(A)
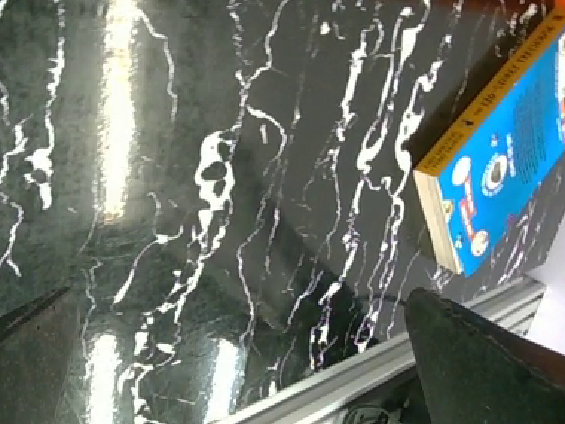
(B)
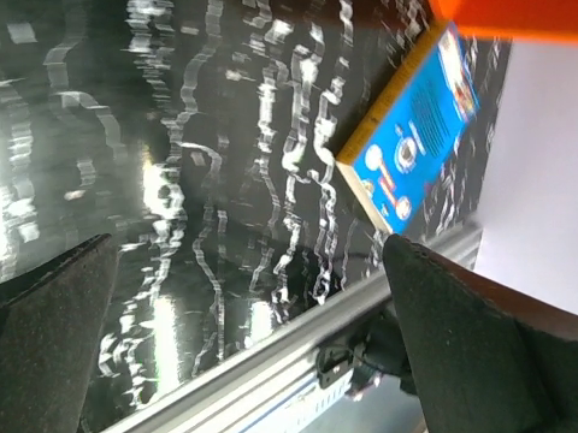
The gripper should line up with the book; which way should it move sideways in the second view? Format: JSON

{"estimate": "right"}

